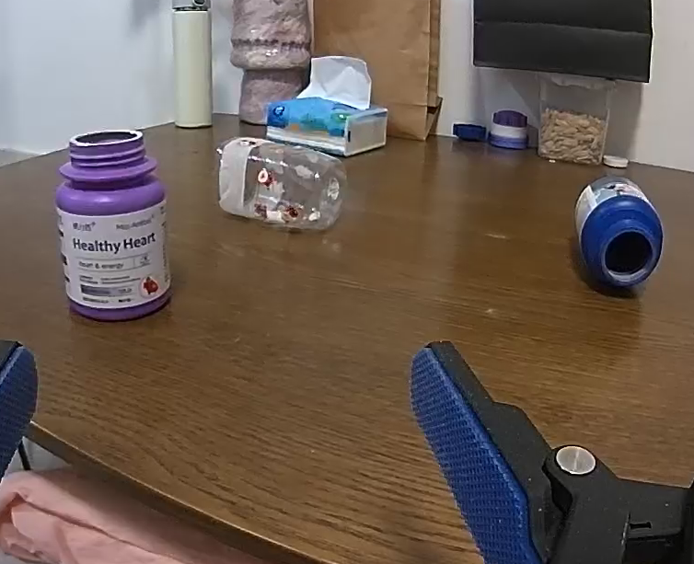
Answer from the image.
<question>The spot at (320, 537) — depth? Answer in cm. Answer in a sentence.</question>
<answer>Relative to the camera, the spot at (320, 537) sits at a depth of 18.1 cm.</answer>
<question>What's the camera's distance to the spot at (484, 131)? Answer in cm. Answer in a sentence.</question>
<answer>The camera sees the spot at (484, 131) at a depth of 84.1 cm.</answer>
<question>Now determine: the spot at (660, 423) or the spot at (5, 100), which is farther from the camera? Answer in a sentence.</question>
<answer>Comparing the spot at (5, 100) and the spot at (660, 423), the more distant object is the spot at (5, 100).</answer>
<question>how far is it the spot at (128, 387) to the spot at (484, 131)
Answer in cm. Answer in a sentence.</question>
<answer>The actual distance between the spot at (128, 387) and the spot at (484, 131) is close to 73.0 cm.</answer>
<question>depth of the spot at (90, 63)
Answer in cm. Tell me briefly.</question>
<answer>The depth of the spot at (90, 63) is 110.3 cm.</answer>
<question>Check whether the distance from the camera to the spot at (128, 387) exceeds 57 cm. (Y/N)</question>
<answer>N.</answer>
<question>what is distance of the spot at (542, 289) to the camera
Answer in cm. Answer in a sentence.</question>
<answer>Seen from the camera, the spot at (542, 289) lies at a depth of 36.9 cm.</answer>
